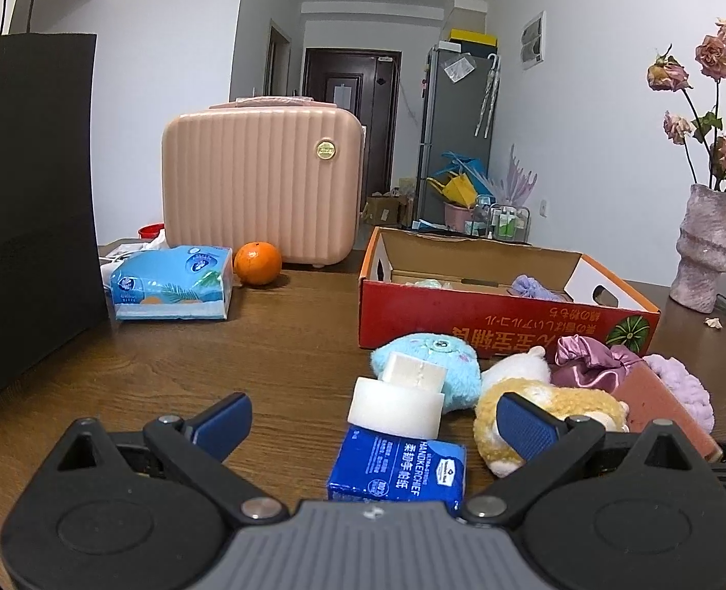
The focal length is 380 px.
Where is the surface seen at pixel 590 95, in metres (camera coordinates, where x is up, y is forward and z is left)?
(0.871, 1.291, -0.976)

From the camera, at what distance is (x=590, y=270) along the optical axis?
19.58 inches

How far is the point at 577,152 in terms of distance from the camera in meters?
1.463

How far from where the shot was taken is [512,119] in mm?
2335

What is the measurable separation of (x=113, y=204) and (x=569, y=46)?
3387mm

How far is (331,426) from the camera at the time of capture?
26.7 cm

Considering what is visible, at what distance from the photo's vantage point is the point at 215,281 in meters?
0.386

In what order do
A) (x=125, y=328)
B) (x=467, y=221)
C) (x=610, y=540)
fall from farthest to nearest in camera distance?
(x=467, y=221), (x=125, y=328), (x=610, y=540)

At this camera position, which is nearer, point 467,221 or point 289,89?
point 467,221

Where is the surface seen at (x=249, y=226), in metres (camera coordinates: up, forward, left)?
(0.101, 0.540, 0.166)

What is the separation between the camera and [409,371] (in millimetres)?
253

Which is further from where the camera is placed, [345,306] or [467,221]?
[467,221]

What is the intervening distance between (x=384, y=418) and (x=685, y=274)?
2.356 feet

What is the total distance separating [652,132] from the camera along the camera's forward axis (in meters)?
0.915

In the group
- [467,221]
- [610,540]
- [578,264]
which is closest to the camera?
[610,540]

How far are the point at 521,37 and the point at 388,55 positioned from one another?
2482 mm

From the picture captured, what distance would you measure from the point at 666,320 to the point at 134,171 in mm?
3281

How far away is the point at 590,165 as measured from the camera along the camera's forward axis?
135.6cm

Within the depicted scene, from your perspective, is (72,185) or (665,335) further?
(665,335)

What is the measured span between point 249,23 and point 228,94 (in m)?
0.699

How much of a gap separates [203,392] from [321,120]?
0.378 meters

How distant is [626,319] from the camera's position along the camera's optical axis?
329 millimetres

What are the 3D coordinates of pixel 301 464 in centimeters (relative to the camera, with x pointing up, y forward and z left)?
(-11.0, 23.1, 4.1)
